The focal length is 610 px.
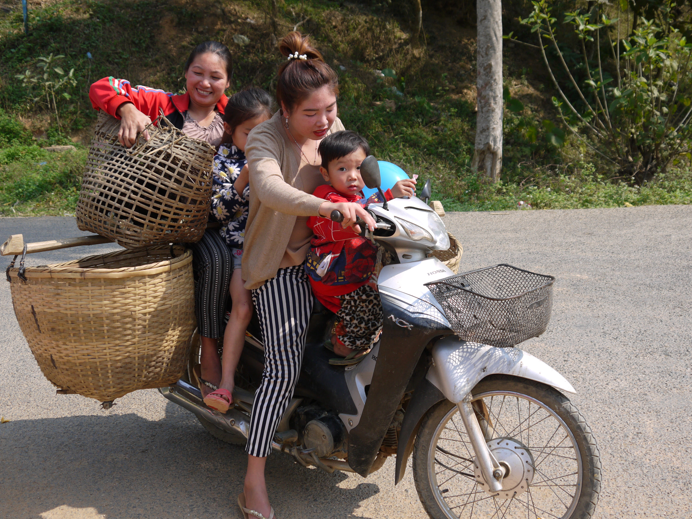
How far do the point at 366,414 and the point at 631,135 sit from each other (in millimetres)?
8696

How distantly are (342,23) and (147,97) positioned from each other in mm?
12417

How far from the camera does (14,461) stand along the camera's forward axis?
301 centimetres

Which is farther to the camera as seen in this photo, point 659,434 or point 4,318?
point 4,318

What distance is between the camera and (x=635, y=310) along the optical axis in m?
4.46

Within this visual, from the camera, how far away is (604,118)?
10913mm

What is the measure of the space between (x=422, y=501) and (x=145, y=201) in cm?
161

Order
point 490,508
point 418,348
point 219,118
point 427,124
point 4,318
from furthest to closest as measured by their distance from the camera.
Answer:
1. point 427,124
2. point 4,318
3. point 219,118
4. point 490,508
5. point 418,348

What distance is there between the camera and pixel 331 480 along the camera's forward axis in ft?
9.35

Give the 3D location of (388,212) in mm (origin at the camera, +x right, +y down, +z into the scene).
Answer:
(147, -163, 2103)

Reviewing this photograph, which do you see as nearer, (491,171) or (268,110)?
(268,110)

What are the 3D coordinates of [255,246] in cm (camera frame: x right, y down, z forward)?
(-37, -5, 248)

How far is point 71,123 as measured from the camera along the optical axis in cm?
1205

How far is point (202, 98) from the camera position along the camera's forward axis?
3.10 meters

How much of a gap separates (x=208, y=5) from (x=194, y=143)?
12.9 meters

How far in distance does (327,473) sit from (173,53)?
12.3 meters

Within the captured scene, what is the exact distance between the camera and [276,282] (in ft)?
8.17

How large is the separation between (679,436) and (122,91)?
3105mm

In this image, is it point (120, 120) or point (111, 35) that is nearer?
point (120, 120)

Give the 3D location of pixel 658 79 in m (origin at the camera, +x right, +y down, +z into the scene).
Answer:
(4.89, -2.81, 9.44)

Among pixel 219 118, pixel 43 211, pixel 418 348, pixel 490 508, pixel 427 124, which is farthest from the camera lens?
pixel 427 124

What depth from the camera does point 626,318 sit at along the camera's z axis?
4338 mm

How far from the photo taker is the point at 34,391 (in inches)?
148
